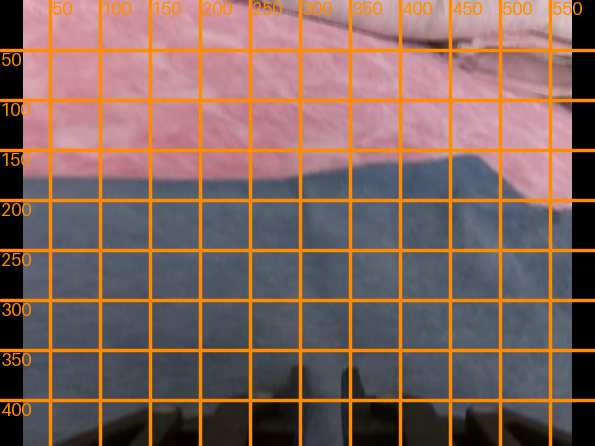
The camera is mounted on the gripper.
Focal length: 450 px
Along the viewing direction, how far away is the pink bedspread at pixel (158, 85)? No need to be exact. About 40 cm
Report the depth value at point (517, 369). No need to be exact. About 22 cm
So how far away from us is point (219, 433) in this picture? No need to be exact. About 8 cm
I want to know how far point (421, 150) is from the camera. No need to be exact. About 47 cm
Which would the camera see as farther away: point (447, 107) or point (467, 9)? Point (467, 9)
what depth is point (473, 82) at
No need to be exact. About 84 cm
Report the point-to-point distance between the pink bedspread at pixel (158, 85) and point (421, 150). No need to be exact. About 28 cm
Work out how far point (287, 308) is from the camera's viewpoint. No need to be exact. About 21 cm
